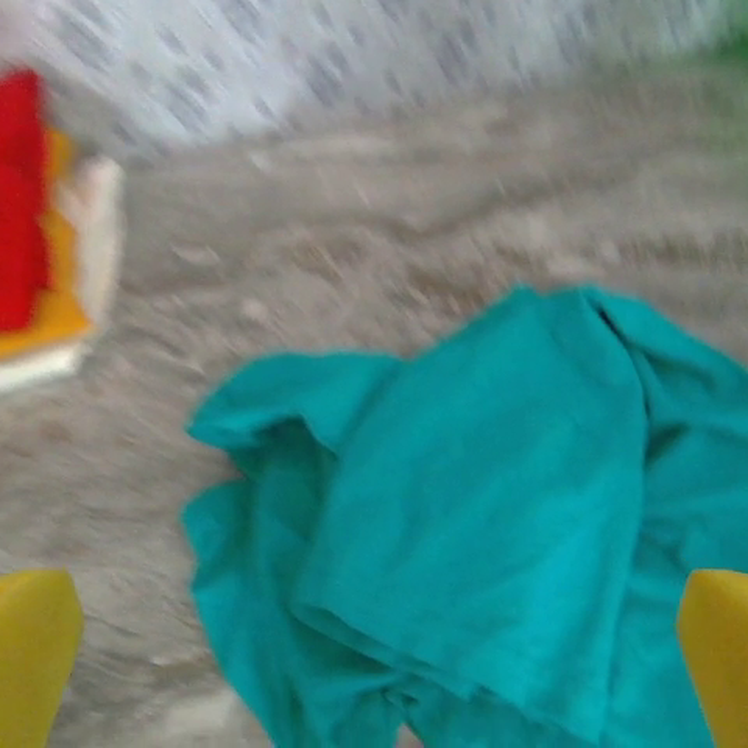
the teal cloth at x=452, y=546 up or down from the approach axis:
down
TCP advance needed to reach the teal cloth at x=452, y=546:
13.1 centimeters
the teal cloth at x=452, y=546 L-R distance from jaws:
right: 3.2 centimeters
